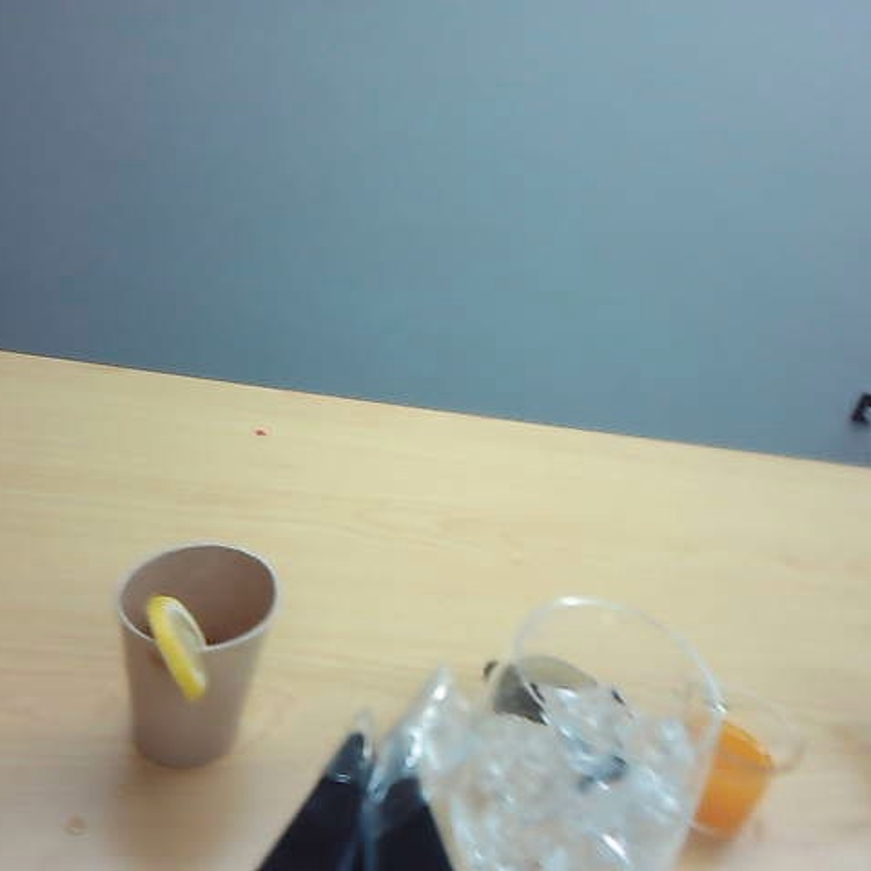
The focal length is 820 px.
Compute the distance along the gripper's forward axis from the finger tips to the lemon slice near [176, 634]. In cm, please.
19.7 cm

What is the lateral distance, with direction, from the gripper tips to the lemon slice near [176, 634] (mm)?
left: 108 mm

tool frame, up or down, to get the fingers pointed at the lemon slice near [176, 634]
down

